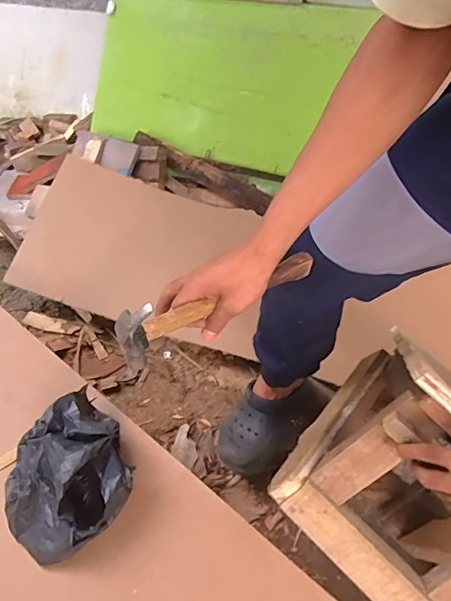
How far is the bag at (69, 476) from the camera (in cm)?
59.9
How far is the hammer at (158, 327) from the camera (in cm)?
50.5
